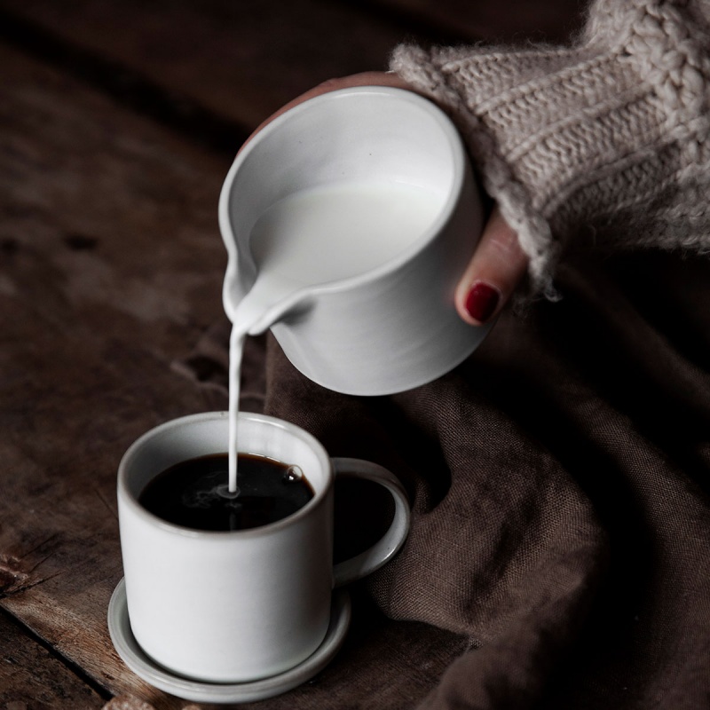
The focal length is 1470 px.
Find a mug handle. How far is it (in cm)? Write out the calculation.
Location: (391, 533)
Edges: (369, 573), (377, 464)
Span in pixels = √((377 − 369)² + (573 − 464)²) = 109 px
Actual span ≈ 4.3 cm
Distance from the camera = focal length × actual span ÷ span in pixels = 1470 × 4.3 ÷ 109 = 58.0 cm
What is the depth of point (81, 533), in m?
0.629
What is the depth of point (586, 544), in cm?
57.1
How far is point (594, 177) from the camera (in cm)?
56.6
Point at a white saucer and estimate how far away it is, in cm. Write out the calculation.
Location: (224, 690)
Edges: (119, 654), (330, 659)
Span in pixels = √((330 − 119)² + (659 − 654)²) = 211 px
Actual span ≈ 7.9 cm
Distance from the camera = focal length × actual span ÷ span in pixels = 1470 × 7.9 ÷ 211 = 55.0 cm
